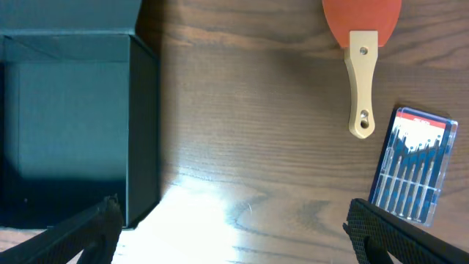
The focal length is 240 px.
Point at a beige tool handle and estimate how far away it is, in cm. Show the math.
Position in the image: (362, 50)
Edge pixels: (361, 31), (361, 138)
Size in pixels = 138 − 31 = 107 px
Physical size ≈ 12.7 cm
Depth = focal length × physical size / size in pixels = 240 × 12.7 / 107 = 28.5 cm
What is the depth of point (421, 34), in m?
0.297
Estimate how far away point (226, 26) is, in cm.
29.8
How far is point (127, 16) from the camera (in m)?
0.225
